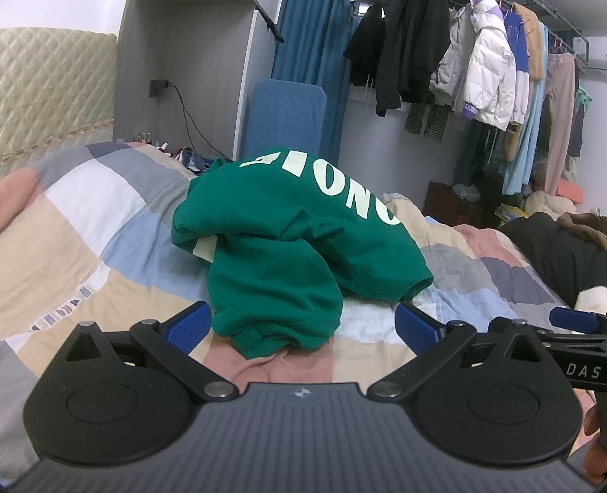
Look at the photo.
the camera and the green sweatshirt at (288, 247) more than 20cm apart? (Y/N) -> Y
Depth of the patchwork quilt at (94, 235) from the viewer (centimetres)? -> 41.9
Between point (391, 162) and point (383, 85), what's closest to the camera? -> point (383, 85)
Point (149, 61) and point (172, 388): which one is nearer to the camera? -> point (172, 388)
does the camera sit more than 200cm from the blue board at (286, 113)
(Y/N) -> N
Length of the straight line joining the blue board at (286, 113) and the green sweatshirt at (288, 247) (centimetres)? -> 114.0
